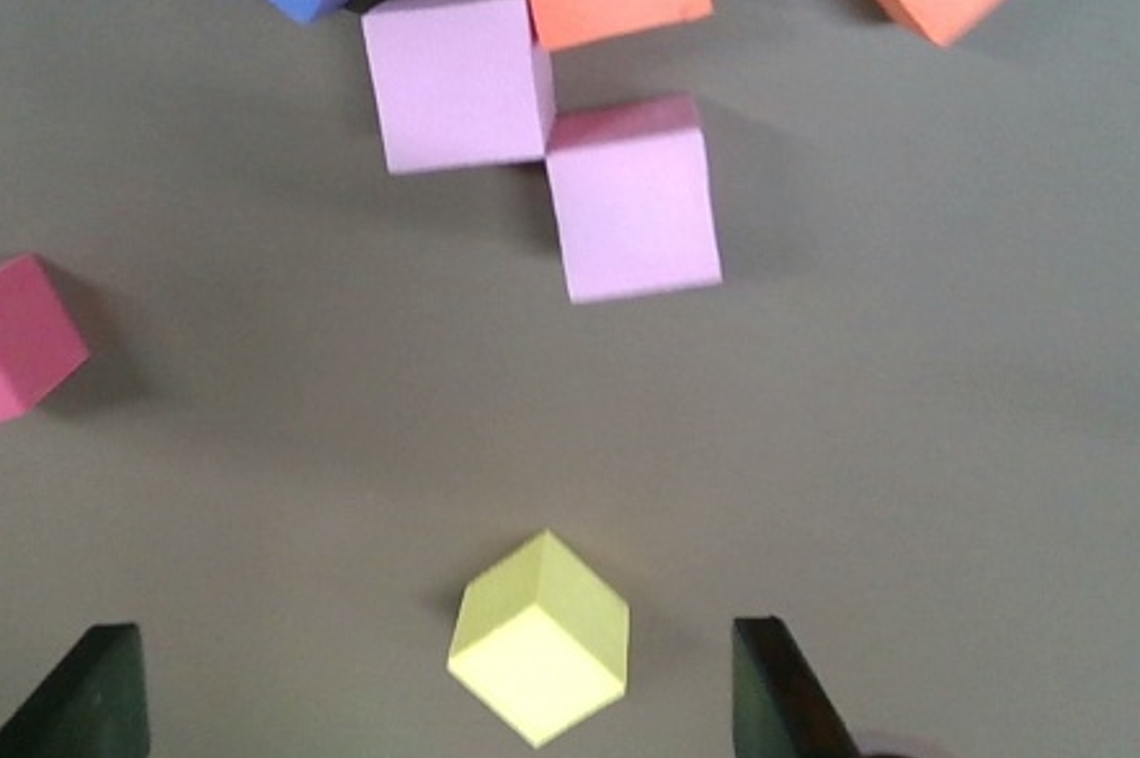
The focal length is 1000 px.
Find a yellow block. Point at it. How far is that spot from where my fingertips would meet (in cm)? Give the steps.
Where the fingertips would meet: at (440, 635), depth ~ 16.4 cm
Yellow block: at (537, 638), depth ~ 46.3 cm
Forward = object depth - fingertip depth = 46.3 - 16.4 = 29.9 cm
Right of the fingertips ~ 2.5 cm
Down from the fingertips ~ 11.0 cm
Distance = sqrt(forward**2 + right**2 + down**2) = sqrt(29.9**2 + 2.5**2 + 11.0**2) = 32.0 cm
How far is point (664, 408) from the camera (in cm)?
47.3
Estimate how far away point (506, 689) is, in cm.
47.5
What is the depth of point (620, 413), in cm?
47.7
